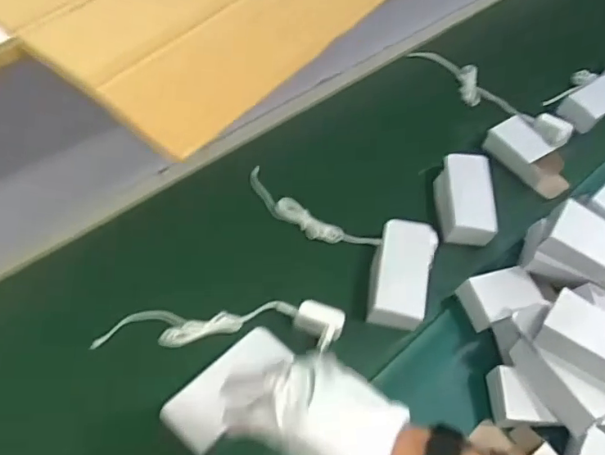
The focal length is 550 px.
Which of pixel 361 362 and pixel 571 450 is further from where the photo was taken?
pixel 361 362

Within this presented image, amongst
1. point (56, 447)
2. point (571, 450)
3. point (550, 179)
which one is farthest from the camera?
point (550, 179)

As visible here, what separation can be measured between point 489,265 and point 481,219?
7.1 cm

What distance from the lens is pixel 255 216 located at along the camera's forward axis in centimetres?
83.1

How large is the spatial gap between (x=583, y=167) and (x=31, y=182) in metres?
0.928

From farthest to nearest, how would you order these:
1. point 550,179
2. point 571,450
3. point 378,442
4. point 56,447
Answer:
point 550,179, point 56,447, point 571,450, point 378,442

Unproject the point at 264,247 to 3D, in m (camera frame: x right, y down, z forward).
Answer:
(-0.055, 0.030, 0.819)

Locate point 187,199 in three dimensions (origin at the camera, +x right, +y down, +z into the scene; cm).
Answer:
(-17.2, -4.2, 83.0)

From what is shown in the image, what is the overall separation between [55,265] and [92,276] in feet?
0.165

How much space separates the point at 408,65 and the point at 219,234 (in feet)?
1.689

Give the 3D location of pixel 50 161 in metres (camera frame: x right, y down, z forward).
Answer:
(-0.337, -0.089, 0.745)

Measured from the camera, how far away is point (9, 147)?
2.327 ft

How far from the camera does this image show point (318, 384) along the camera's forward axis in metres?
0.411

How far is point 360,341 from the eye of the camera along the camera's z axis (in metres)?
0.740

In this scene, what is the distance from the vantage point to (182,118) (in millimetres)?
293

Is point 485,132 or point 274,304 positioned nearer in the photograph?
point 274,304

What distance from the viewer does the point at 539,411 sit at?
63.5cm

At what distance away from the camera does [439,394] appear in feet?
2.290

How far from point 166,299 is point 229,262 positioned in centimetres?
10.4

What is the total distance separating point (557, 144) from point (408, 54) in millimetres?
330

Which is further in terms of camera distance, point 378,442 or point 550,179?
point 550,179

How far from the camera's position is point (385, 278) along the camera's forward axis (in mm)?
734

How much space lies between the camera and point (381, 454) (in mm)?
382
